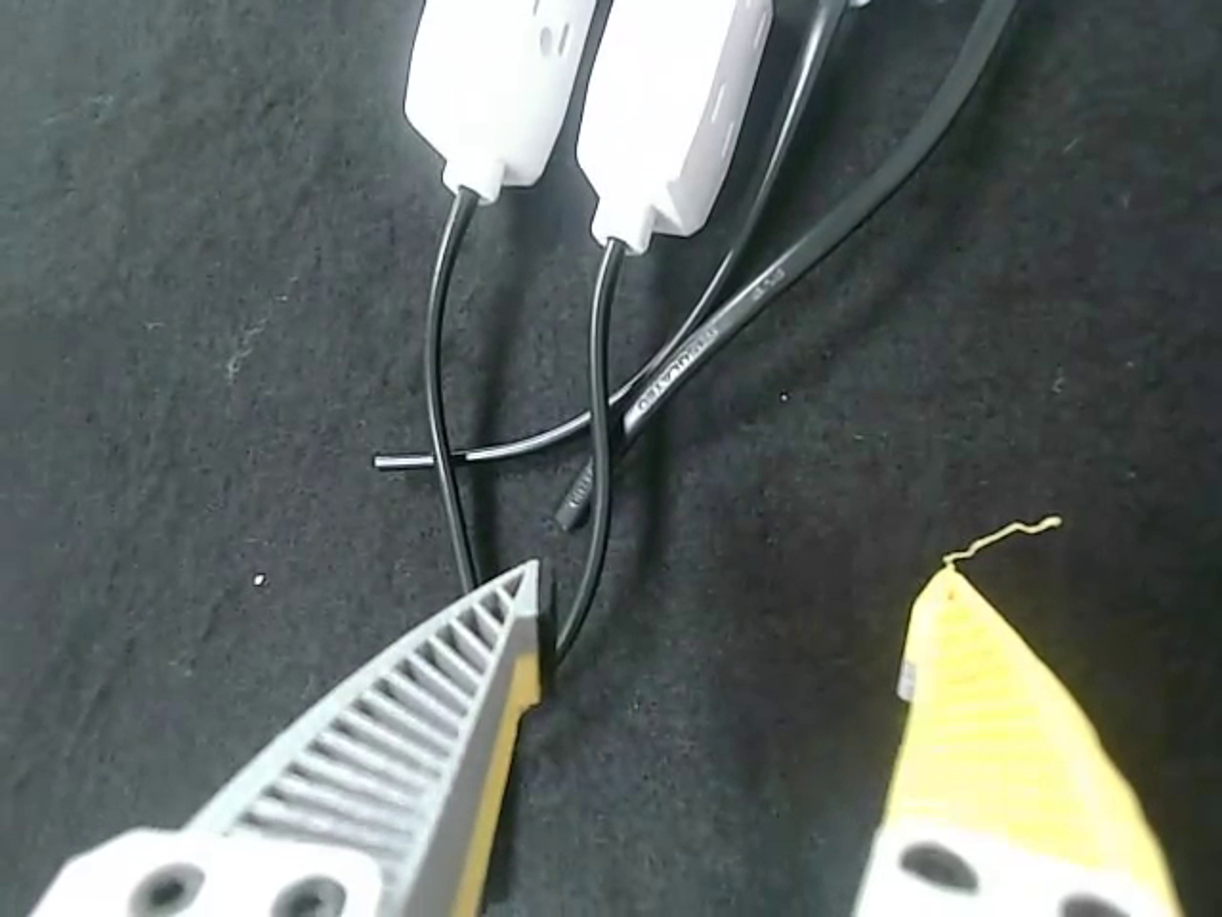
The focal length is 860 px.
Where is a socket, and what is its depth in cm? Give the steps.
Pixel: (501, 86)
Opposite edges: (410, 68), (567, 110)
Apparent size = √((567 - 410)² + (110 - 68)²) = 163 px
Physical size ≈ 3.3 cm
Distance from the camera = focal length × physical size / apparent size = 860 × 3.3 / 163 = 17.4 cm
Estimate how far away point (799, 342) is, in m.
0.16
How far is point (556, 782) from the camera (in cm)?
16.1
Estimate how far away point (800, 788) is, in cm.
14.5
